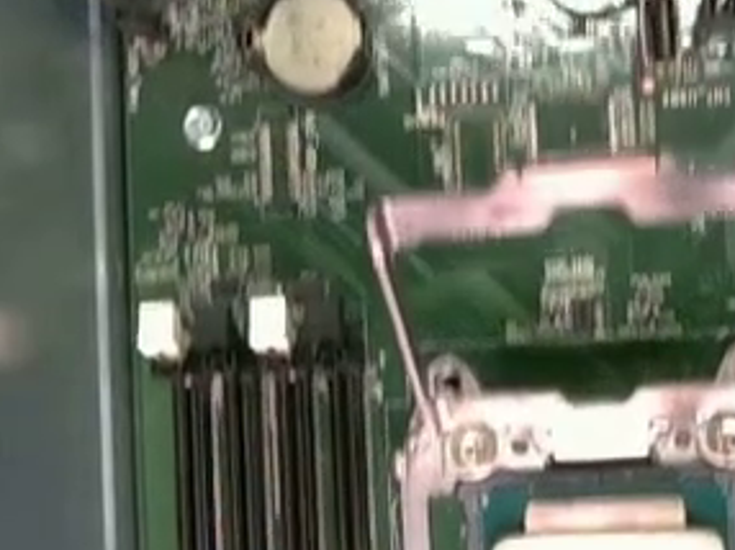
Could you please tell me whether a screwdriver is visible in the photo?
No, there is no screwdriver visible.

Compute the depth of the point at (476, 361) in camera coordinates.
roughly 19.1 cm

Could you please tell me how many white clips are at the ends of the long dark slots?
There are two white clips.

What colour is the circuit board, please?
The circuit board is green.

Please report the distance between the lens and the point at (656, 204).
roughly 18.5 cm

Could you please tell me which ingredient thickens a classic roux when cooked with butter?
Flour

How far into the scene is the cpu cover at (592, 204), counting from the camera?
roughly 18.8 cm

